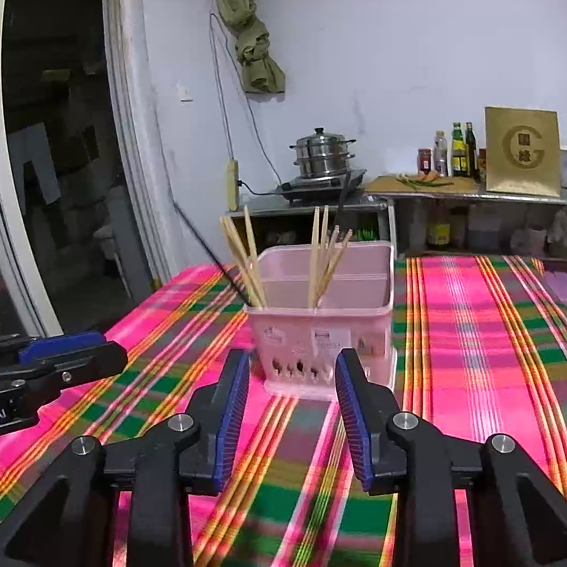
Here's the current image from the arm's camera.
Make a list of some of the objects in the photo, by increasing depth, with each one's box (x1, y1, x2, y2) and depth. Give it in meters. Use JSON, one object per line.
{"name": "pink plastic basket", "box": [247, 242, 396, 400], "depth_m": 0.324}
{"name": "wooden chopstick", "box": [220, 217, 264, 308], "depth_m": 0.330}
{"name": "gold paper bag", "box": [485, 107, 561, 197], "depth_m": 0.863}
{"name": "wooden cutting board", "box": [364, 174, 478, 195], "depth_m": 1.180}
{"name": "glass bottle", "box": [465, 122, 481, 182], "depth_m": 1.264}
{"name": "glass bottle", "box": [451, 122, 469, 177], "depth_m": 1.324}
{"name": "black gas stove", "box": [275, 169, 366, 204], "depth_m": 1.334}
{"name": "glass bottle", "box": [434, 130, 450, 177], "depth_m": 1.380}
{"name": "glass bottle", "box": [428, 199, 450, 250], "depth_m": 1.414}

